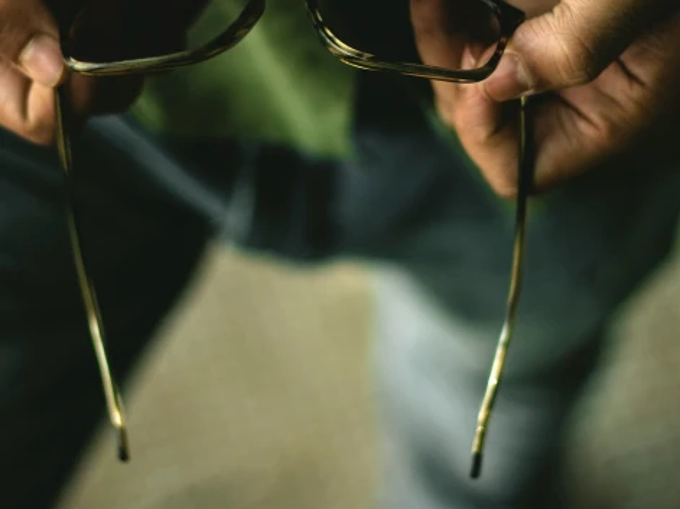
If I'm looking through this camera, how far away is the glasses temple arm at pixel (x=511, y=293) in centimeters?
41.8
If I'm looking through this camera, how far away is the glasses frame at pixel (x=345, y=56) in centimeters?
37.7
If I'm looking through this camera, how far away is the spot at pixel (x=461, y=237) in centimeters?
53.2
